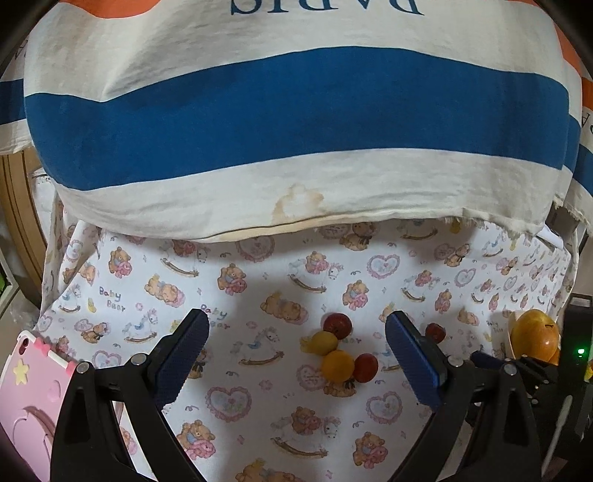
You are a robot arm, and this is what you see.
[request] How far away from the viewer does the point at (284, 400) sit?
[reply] The point at (284, 400) sits about 15.3 centimeters away.
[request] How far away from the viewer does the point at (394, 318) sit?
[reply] The point at (394, 318) sits about 10.1 centimeters away.
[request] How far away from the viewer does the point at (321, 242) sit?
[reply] The point at (321, 242) sits about 21.2 centimeters away.
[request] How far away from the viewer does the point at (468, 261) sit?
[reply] The point at (468, 261) sits about 22.2 centimeters away.
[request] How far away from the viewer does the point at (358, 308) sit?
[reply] The point at (358, 308) sits about 23.9 centimeters away.
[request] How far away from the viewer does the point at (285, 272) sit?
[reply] The point at (285, 272) sits about 22.5 centimeters away.
